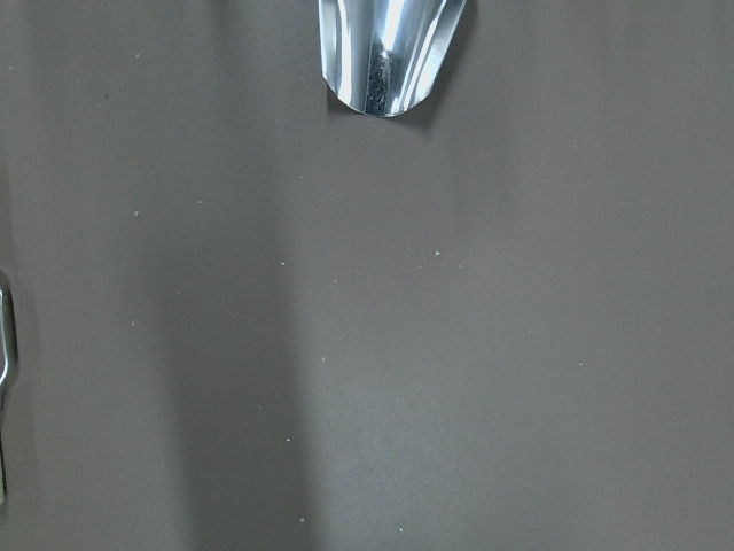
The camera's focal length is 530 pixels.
1. What's the depth to the spot at (169, 423)?
(A) 234 millimeters
(B) 153 millimeters
(C) 359 millimeters
(D) 551 millimeters
C
2. Estimate, in the real 3D scene, the distance from the spot at (169, 423) to the spot at (397, 212).
(A) 209 millimeters
(B) 321 millimeters
A
3. Need depth of the spot at (397, 212) from the camera.
(A) 352 millimeters
(B) 569 millimeters
(C) 217 millimeters
A
4. Is the spot at (13, 279) nearer than 610 millimeters to the camera or not?
(A) Yes
(B) No
A
5. How far off is the spot at (2, 83) from whoever took this picture?
(A) 349 millimeters
(B) 161 millimeters
A
